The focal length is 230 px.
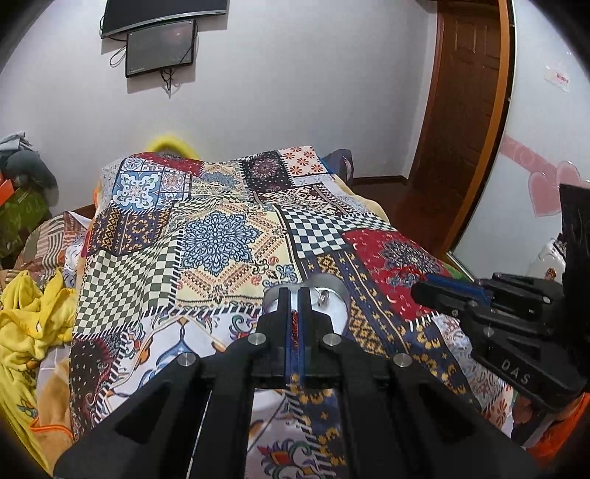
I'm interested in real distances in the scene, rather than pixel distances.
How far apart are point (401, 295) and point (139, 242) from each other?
47.9 cm

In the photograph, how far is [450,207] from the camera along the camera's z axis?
1.577m

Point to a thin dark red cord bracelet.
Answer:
(294,326)

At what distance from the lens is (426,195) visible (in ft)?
6.039

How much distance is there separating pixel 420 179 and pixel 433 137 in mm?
437

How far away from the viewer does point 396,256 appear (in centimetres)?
33.9

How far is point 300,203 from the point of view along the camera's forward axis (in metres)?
0.585

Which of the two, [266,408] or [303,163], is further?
[303,163]

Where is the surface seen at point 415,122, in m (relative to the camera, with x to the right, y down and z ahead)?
(1.123, -1.083, 1.726)

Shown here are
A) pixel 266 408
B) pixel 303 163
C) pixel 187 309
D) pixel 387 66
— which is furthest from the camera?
pixel 387 66

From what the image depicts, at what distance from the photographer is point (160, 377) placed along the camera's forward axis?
5.5 centimetres

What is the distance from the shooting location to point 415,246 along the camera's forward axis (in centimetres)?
38.1

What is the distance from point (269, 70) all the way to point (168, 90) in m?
0.601

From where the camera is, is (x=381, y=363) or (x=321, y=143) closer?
(x=381, y=363)

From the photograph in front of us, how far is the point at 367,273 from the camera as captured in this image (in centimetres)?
31.5

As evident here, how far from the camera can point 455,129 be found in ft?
4.438

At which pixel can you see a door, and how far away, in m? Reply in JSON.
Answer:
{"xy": [465, 111], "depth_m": 1.204}

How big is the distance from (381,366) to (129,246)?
0.483 meters

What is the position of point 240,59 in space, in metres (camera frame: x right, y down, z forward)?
(-0.320, -1.026, 0.975)
